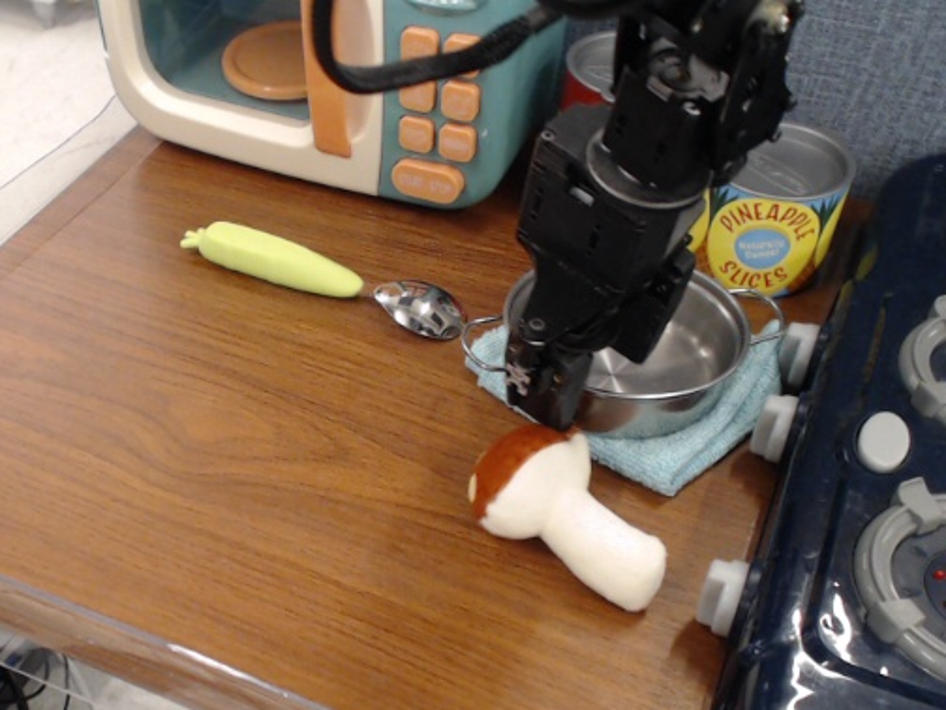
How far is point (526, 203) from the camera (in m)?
0.397
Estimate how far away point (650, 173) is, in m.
0.354
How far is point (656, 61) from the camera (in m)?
0.339
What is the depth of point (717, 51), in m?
0.308
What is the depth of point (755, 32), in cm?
30.2
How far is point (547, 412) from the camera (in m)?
0.417
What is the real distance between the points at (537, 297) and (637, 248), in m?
0.036
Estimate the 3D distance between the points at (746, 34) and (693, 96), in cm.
2.9
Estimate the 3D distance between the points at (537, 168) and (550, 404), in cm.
8.3
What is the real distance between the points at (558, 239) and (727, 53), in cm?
9.6
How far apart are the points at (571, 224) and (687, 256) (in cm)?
6.4
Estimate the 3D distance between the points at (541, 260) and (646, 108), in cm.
7.1
